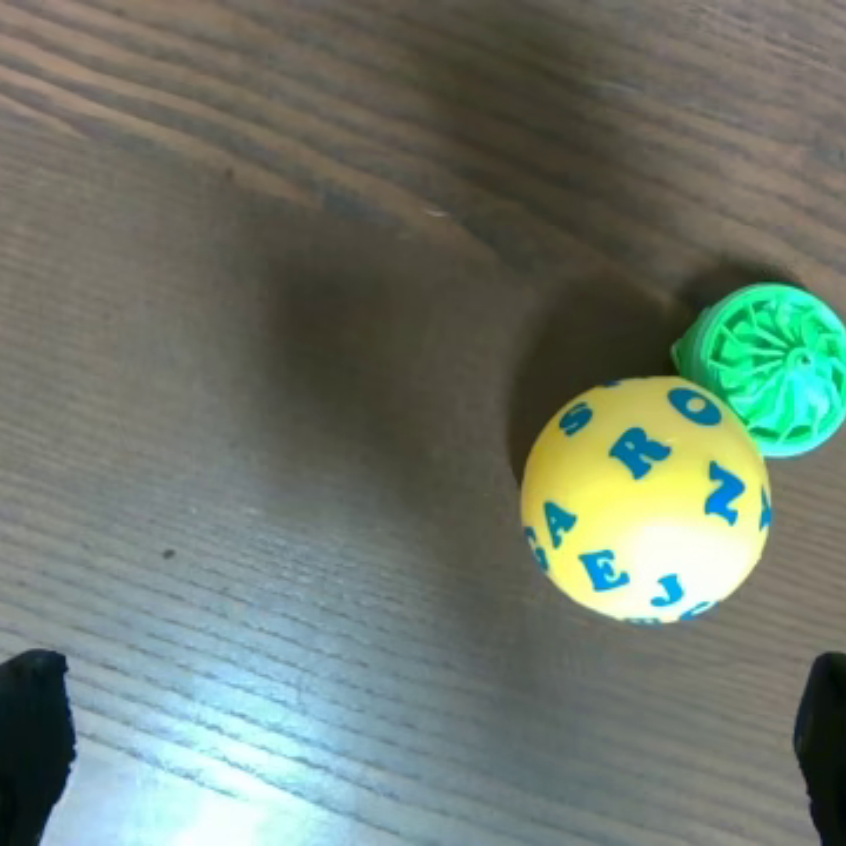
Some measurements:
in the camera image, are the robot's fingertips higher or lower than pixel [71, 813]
higher

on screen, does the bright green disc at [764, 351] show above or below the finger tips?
above

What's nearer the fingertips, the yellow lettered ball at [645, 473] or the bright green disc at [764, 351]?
the yellow lettered ball

